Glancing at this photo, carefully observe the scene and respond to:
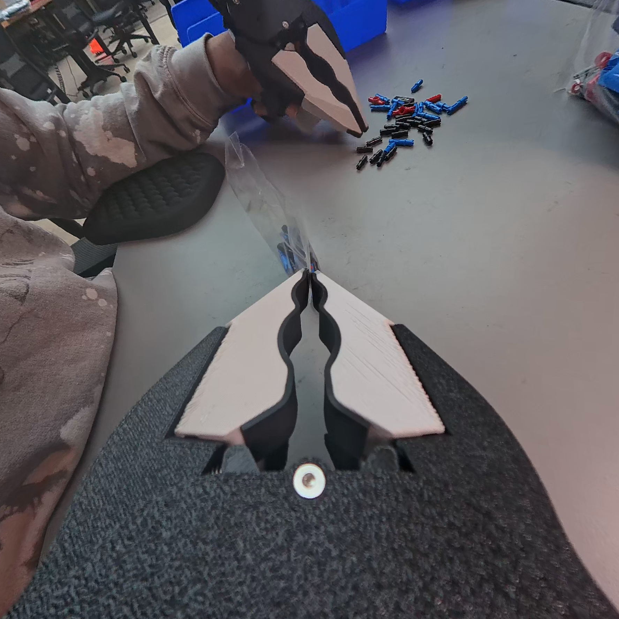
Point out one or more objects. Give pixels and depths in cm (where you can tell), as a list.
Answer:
- small clear bag (267, 205)
- mottled sleeve (97, 136): 32.2 cm

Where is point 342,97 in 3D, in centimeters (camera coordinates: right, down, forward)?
(3.4, -21.1, 27.1)

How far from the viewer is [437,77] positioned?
0.306 meters

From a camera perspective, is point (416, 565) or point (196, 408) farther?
point (196, 408)

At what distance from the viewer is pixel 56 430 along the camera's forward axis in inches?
7.39

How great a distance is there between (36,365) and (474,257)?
307mm

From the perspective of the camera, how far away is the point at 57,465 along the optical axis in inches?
7.35

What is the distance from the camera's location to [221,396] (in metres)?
0.073

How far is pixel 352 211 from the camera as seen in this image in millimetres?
243

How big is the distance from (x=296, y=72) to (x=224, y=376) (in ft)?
0.950

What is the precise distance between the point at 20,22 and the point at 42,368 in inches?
191.92

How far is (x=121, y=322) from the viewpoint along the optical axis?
0.259 meters

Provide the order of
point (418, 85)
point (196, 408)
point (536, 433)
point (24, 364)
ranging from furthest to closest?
point (418, 85), point (24, 364), point (536, 433), point (196, 408)

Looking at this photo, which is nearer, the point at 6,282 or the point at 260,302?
the point at 260,302

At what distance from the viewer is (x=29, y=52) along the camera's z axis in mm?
2997

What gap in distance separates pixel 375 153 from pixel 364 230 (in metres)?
0.095

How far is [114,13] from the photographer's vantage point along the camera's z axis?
3.406m

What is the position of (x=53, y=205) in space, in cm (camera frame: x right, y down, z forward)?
(-31.3, -12.9, 34.3)
